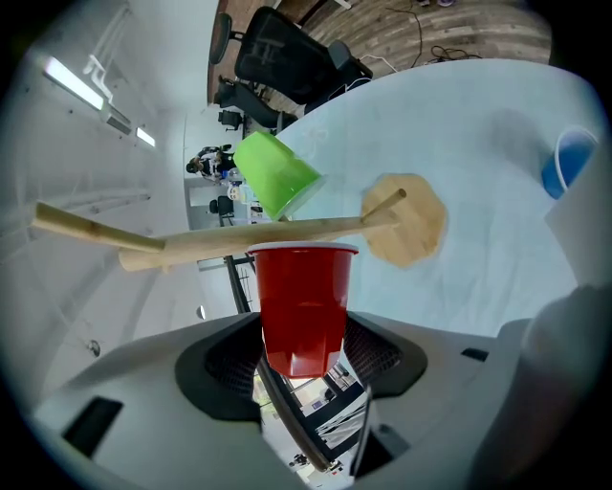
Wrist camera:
Q1. From this vantage point, how far off is pixel [246, 157], in cm?
A1. 11.6 centimeters.

Q2. Estimate the depth separation of pixel [225, 192] relative to pixel [334, 190]. (in cm)
A2. 478.0 centimeters.

Q3. What's the range from the camera to pixel [244, 167], in cm?
A3. 12.1 centimeters.

Q4. Depth-wise, which is further back, pixel [172, 250] or pixel [302, 231]?
A4. Pixel [302, 231].

